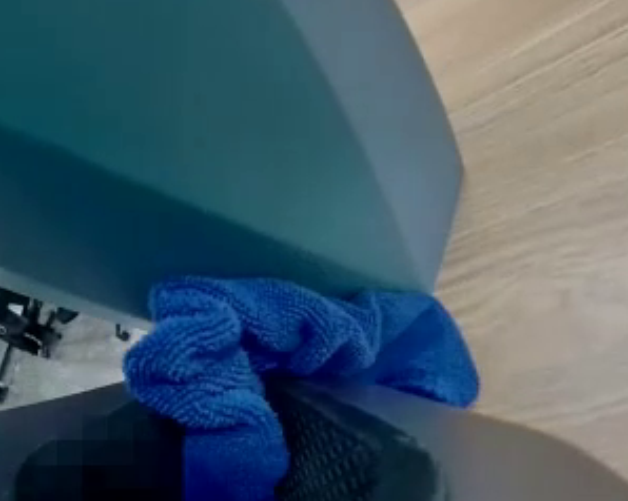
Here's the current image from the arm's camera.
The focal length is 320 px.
### Tell me the distance between the camera and the point at 456,66. (in m) Leave out the unit.
0.182

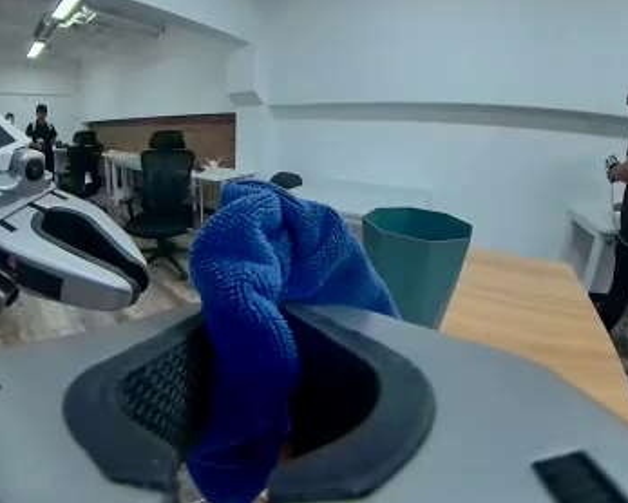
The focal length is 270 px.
### Tell me the distance between the camera and the bin at 418,261. (in m) Leave out the unit.
0.525

